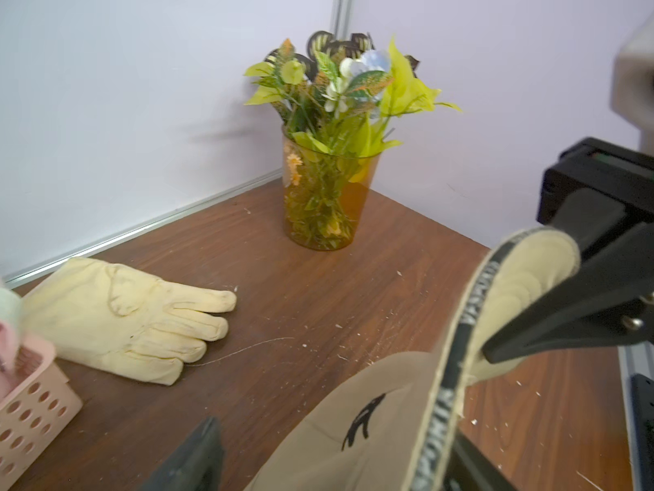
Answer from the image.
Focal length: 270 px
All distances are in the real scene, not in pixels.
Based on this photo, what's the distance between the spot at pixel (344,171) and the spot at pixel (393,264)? roughly 18.0cm
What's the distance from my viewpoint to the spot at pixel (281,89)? roughly 40.2cm
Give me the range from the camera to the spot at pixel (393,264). roughly 49.9cm
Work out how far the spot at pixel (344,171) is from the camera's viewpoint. roughly 43.1cm
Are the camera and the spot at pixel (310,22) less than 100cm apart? yes
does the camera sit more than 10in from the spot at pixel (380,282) yes
